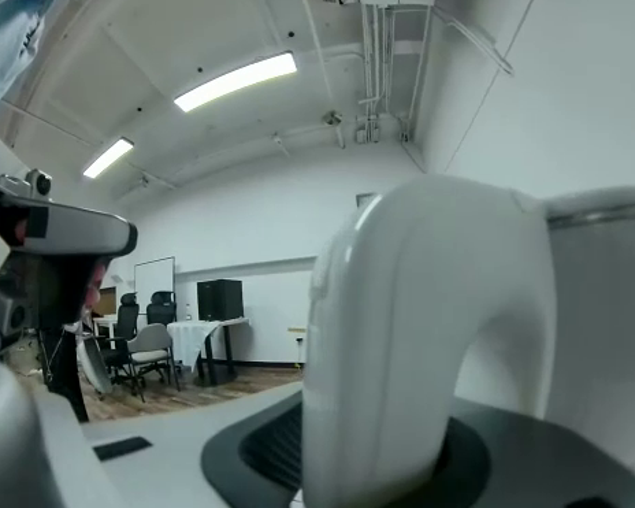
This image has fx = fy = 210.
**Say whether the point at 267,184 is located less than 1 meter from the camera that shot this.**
No

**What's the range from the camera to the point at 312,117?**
2.42 meters

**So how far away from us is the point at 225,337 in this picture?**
2.48 meters

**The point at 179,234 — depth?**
3.15 meters

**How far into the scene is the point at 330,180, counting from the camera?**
2.62 meters

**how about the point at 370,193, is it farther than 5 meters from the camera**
No

